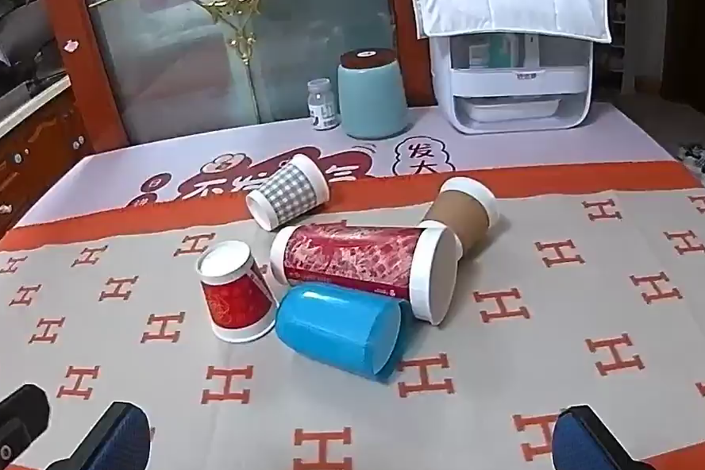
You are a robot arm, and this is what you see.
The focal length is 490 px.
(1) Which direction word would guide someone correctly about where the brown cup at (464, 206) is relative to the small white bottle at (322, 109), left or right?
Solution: right
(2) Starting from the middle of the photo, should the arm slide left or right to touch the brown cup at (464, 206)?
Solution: right
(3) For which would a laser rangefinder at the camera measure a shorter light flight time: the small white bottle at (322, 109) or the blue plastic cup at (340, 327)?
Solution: the blue plastic cup
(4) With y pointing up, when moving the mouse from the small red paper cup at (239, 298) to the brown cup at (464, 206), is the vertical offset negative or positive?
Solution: positive
